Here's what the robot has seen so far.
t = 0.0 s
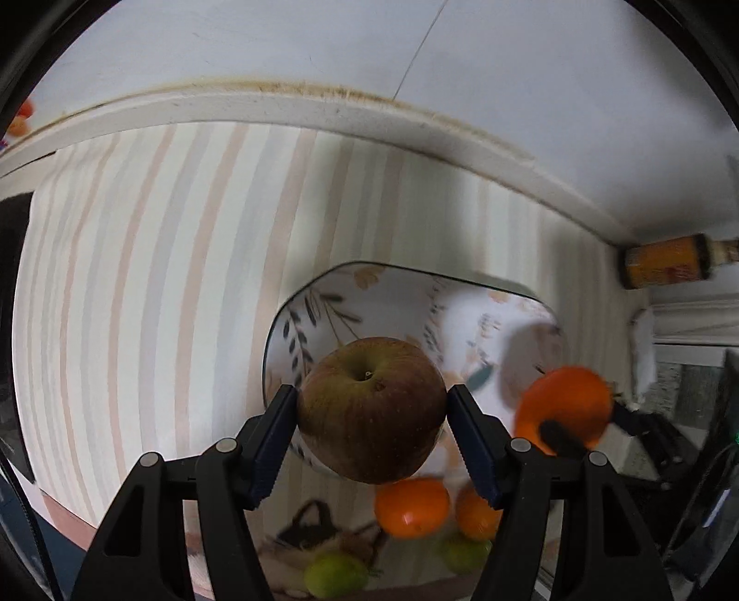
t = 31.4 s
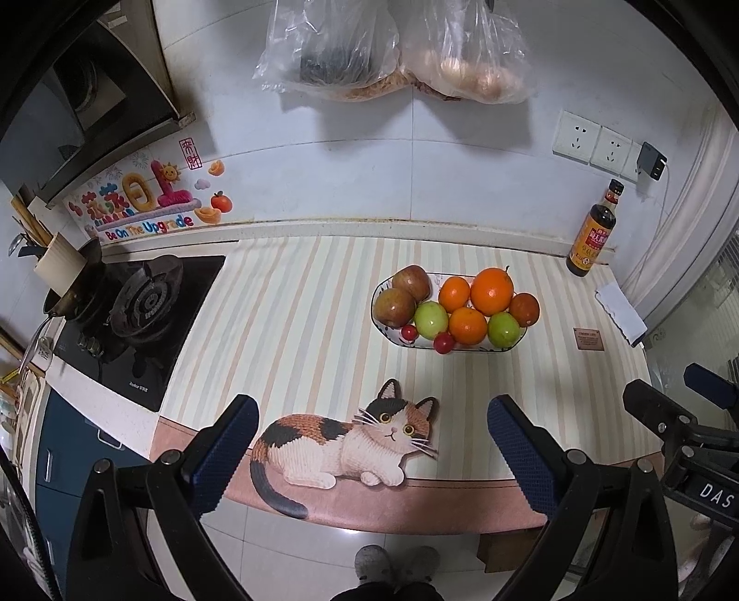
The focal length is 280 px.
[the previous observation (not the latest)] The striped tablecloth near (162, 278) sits 18 centimetres from the camera.
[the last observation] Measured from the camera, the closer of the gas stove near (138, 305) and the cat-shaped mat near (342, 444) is the cat-shaped mat.
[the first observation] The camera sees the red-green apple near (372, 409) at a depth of 9 centimetres.
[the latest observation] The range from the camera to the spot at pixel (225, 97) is 35 centimetres.
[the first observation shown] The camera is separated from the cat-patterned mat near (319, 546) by 20 centimetres.
